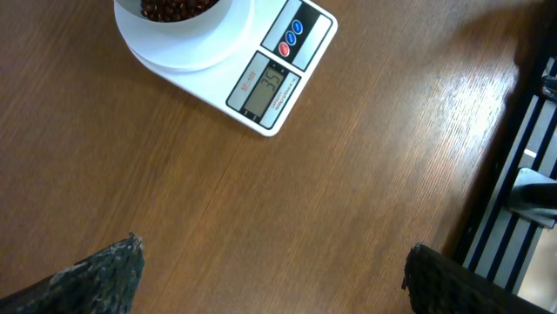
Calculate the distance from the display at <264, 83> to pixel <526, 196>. About 28.9 cm
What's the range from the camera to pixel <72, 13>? About 32.9 cm
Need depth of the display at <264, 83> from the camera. About 29.9 cm
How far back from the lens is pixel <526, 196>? About 28.0 cm
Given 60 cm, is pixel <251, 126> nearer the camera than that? Yes
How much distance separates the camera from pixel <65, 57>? About 32.3 cm
